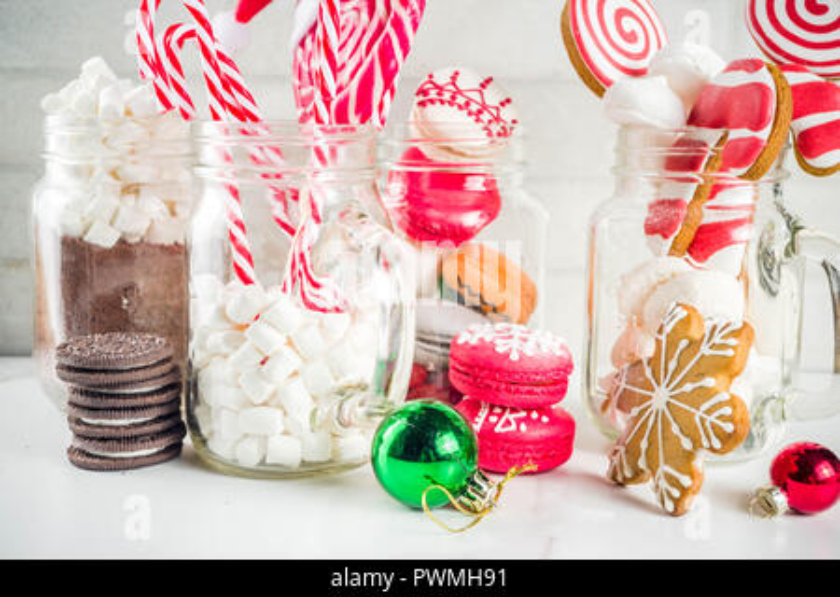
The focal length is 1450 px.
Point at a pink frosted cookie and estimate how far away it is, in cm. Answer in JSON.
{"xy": [510, 366], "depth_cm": 56.3}
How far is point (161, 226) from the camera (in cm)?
61.9
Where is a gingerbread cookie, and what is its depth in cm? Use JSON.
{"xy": [680, 405], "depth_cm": 53.4}
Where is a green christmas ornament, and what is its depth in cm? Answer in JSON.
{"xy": [434, 461], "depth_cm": 52.0}
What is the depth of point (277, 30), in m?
0.733
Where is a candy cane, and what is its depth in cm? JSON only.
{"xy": [243, 107], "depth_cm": 57.2}
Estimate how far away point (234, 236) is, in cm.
56.5
